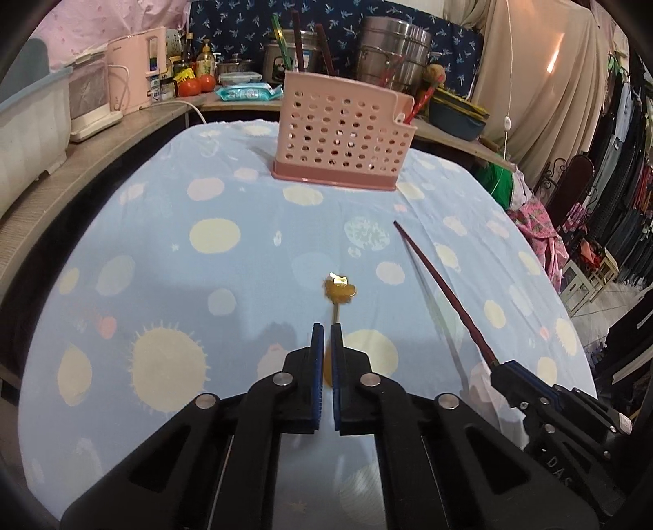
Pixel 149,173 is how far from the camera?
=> 28.3cm
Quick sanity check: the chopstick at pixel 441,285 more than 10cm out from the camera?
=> yes
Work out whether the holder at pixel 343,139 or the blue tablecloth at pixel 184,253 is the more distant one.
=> the holder
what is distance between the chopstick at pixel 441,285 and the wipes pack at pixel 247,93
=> 70.8cm
